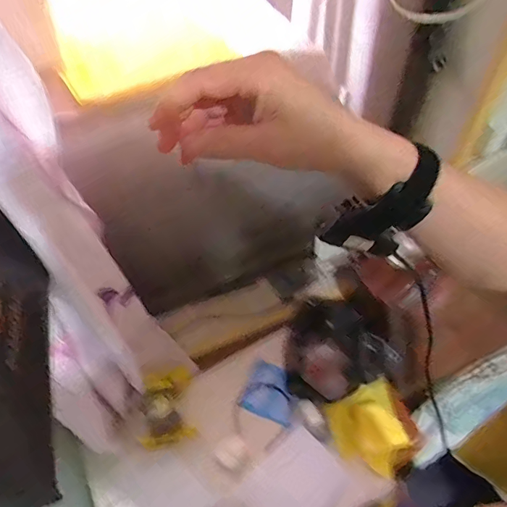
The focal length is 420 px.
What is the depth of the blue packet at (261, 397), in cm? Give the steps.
Edges: (241, 391), (292, 412)
True span ≈ 12.7 cm
Span in pixels = √((292 − 241)² + (412 − 391)²) = 55 px
Depth = focal length × true span ÷ span in pixels = 420 × 12.7 ÷ 55 = 97.0 cm
